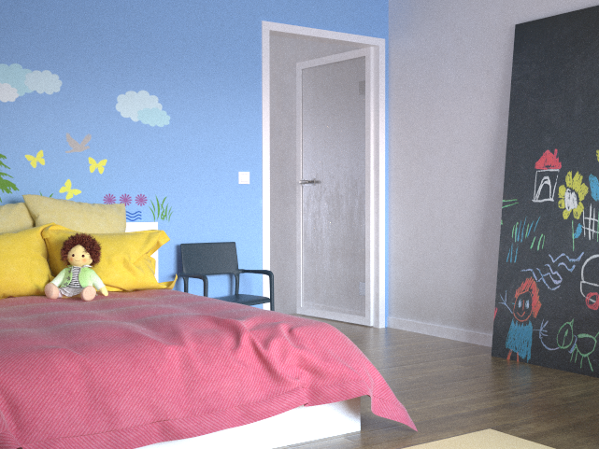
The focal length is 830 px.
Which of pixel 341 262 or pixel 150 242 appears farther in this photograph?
pixel 341 262

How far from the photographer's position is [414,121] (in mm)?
5836

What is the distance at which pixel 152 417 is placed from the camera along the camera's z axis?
2802 mm

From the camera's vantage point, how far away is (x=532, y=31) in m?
4.84

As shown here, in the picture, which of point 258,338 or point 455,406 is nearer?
point 258,338

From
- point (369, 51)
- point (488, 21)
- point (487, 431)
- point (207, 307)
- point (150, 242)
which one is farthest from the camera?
point (369, 51)

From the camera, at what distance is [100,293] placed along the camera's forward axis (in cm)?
414

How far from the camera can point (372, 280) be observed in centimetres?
611

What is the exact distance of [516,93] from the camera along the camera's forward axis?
16.1ft

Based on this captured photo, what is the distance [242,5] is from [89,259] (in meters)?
2.19

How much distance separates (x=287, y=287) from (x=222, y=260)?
82.1 inches

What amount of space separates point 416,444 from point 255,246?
2589mm

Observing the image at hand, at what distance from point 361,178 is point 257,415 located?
3438mm

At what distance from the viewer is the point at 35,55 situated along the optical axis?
4744mm

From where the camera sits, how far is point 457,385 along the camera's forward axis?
4.14 meters

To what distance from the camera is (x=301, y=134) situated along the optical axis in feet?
22.2

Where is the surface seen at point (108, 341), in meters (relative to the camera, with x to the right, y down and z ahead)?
(-0.66, 0.41, 2.95)

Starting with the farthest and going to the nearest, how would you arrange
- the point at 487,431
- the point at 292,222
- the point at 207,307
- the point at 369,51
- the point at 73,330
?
1. the point at 292,222
2. the point at 369,51
3. the point at 207,307
4. the point at 487,431
5. the point at 73,330

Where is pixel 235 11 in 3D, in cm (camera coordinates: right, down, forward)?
(-41, -138, 539)

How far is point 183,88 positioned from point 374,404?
272 centimetres

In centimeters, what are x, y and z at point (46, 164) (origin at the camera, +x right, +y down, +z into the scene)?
(-142, -34, 479)

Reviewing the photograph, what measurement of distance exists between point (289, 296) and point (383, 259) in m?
1.47

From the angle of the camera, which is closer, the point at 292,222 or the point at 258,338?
the point at 258,338
